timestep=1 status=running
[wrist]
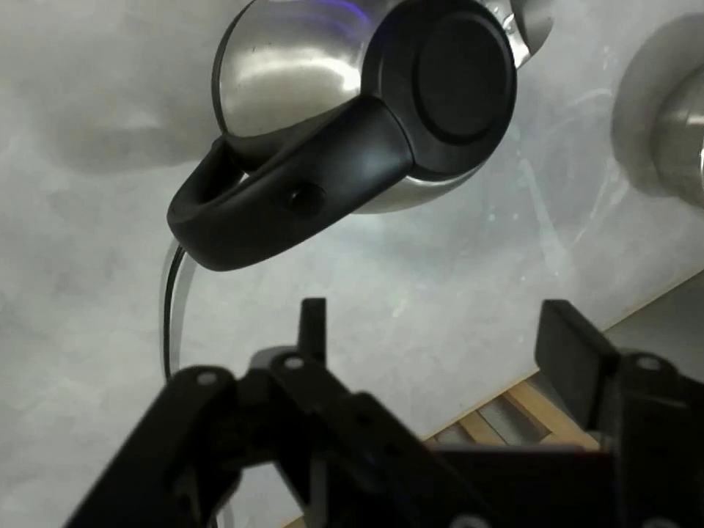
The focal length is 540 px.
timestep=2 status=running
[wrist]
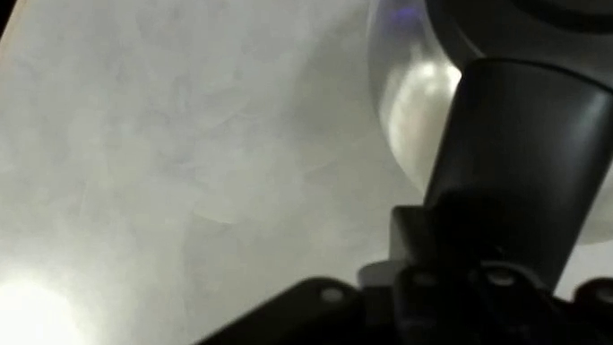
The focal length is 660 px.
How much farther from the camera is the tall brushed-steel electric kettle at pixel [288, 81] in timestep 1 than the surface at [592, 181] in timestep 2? 11.4 centimetres
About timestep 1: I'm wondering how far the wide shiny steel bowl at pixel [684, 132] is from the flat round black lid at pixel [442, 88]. 40.2 centimetres
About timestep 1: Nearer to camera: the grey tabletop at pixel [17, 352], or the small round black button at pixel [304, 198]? the small round black button
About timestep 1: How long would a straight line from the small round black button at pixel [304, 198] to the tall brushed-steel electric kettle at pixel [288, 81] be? 7.9 centimetres
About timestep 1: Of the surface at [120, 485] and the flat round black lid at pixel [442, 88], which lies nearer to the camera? the surface at [120, 485]
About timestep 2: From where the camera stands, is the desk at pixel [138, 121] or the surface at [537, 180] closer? the surface at [537, 180]
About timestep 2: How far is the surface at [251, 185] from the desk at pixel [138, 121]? 9.3 centimetres
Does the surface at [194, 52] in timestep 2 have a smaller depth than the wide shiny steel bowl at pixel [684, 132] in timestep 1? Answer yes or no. yes
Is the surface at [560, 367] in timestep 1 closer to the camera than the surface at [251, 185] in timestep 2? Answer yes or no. yes
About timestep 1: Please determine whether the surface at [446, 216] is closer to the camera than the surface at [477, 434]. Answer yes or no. yes
